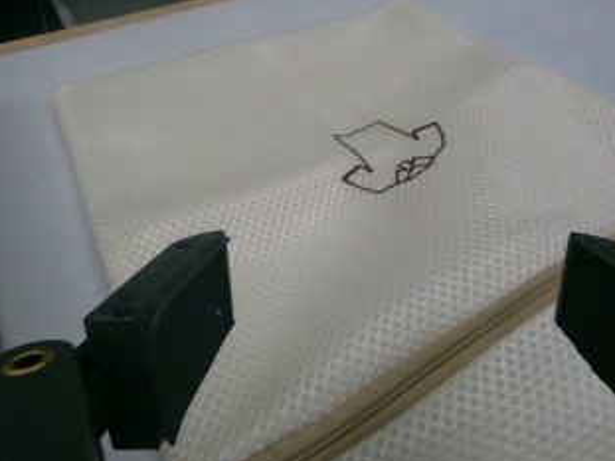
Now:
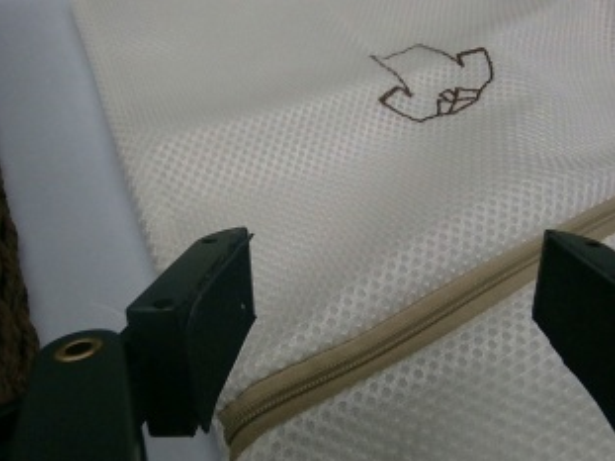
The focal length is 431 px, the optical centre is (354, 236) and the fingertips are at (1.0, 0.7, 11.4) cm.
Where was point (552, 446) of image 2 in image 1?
out of view
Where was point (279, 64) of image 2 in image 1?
[249, 149]
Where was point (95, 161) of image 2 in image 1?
[74, 254]
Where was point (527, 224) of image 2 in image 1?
[489, 287]
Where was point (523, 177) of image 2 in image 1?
[482, 242]
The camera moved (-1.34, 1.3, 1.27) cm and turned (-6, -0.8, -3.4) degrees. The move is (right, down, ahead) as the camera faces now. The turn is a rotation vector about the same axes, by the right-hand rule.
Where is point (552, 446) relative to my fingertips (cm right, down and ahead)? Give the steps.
In image 1: out of view, so can't triangulate
Estimated depth ≈ 11.0 cm
Right of the camera = (x − centre x) × depth / focal length = (552 − 354) × 11.0 / 431 = 5.1 cm
Down from the camera = (y − centre y) × depth / focal length = (446 − 236) × 11.0 / 431 = 5.4 cm
Offset = (right, down, depth) − fingertips = (5.1, 5.4, 11.0) − (1.0, 0.7, 11.4) = (4.1, 4.7, -0.4) cm
Between the fingers? no
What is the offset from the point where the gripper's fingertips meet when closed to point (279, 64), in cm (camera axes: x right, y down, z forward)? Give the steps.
In image 1: (249, 149)
Lens distortion: small
Corrected for the turn = (249, 149) rotated by (6, 0.8, 3.4) degrees = (259, 95)
Shift in y = 95 − 64 = 31 px
Pixels from centre = 95 − 236 = -141 px
Depth = (focal length × move down − pixels from centre × move ahead) / shift = (431 × 1.3 − (-141) × 1.27) / 31 = (560.3 − (-179.07)) / 31 = 739.37 / 31 = 23.9 cm
Right of the camera = (x − centre x) × depth / focal length = (279 − 354) × 23.9 / 431 = -4.2 cm
Down from the camera = (y − centre y) × depth / focal length = (64 − 236) × 23.9 / 431 = -9.5 cm
Offset = (right, down, depth) − fingertips = (-4.2, -9.5, 23.9) − (1.0, 0.7, 11.4) = (-5.2, -10.2, 12.5) cm
Between the fingers? no
